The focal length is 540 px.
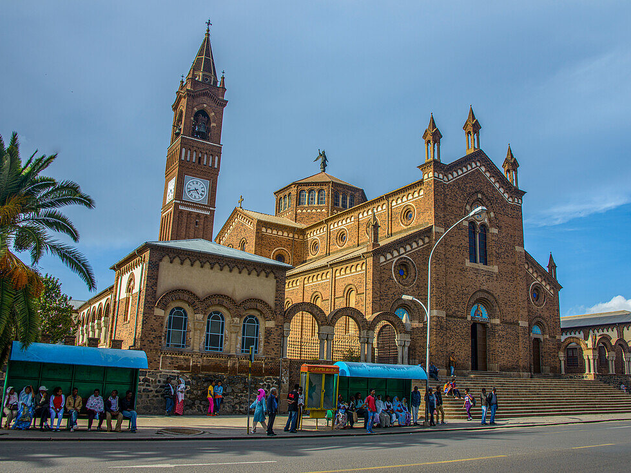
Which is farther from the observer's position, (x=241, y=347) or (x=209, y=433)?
(x=241, y=347)

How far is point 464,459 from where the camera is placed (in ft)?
38.5

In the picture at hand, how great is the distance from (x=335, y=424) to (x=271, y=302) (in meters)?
8.33

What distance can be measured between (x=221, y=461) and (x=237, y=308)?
601 inches

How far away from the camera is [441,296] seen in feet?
111

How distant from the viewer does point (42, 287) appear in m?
17.5

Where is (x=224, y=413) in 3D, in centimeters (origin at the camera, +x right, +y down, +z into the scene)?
(-393, 767, 2360)

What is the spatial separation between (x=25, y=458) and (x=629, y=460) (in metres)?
12.6

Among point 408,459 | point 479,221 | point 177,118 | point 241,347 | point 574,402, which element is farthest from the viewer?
point 177,118

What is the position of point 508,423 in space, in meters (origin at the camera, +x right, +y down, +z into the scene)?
(8.48, 8.23, 23.59)

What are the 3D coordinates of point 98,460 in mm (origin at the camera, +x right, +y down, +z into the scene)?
(-4232, 4369, 10681)

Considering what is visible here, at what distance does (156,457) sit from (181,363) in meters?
12.5

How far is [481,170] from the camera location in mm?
38878

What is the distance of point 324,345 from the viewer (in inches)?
1064

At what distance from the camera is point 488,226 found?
38368mm

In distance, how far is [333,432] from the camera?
18.8 metres

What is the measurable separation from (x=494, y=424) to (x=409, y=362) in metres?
8.38

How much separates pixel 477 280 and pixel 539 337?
791 centimetres

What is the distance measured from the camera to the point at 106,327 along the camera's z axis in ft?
103

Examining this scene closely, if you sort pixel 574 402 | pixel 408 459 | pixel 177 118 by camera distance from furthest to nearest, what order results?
pixel 177 118 → pixel 574 402 → pixel 408 459

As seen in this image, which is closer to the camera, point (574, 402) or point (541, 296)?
point (574, 402)

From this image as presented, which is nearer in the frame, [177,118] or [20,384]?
[20,384]

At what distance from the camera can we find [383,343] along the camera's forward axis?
3243 centimetres
